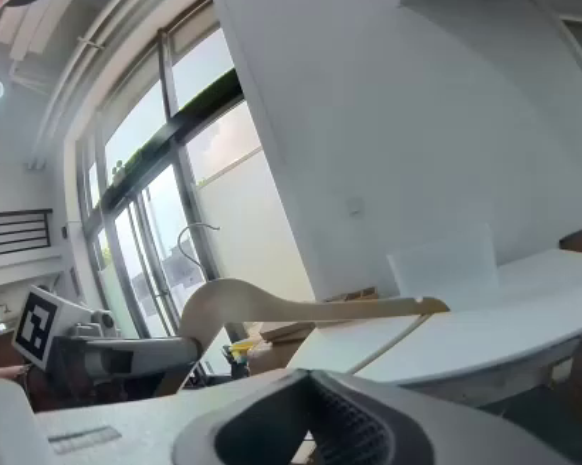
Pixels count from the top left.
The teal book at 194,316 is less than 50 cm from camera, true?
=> I don't see any teal book in this image.
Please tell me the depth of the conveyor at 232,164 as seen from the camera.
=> I can't spot any conveyor.
